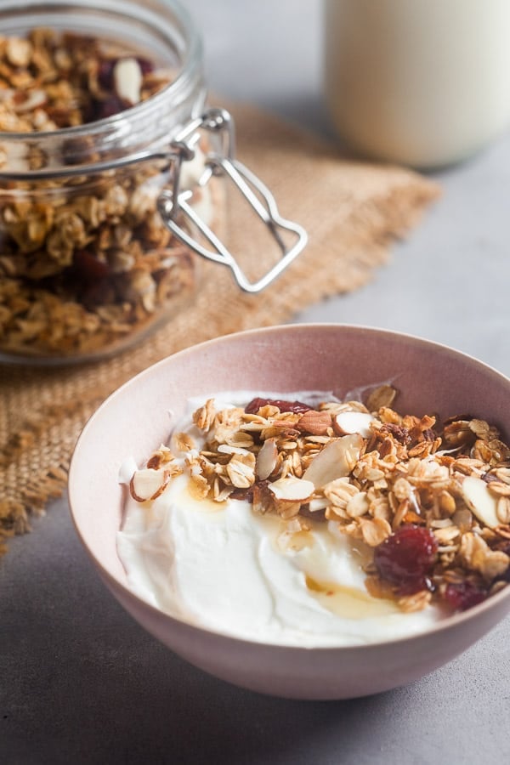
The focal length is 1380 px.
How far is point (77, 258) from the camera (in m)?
0.454
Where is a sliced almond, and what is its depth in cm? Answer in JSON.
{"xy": [334, 460], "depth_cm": 38.2}
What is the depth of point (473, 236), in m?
0.552
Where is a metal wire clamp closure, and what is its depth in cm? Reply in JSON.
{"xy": [242, 184], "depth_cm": 46.2}
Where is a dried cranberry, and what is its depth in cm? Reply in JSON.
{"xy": [407, 558], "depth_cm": 35.1}
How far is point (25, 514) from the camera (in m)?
0.436
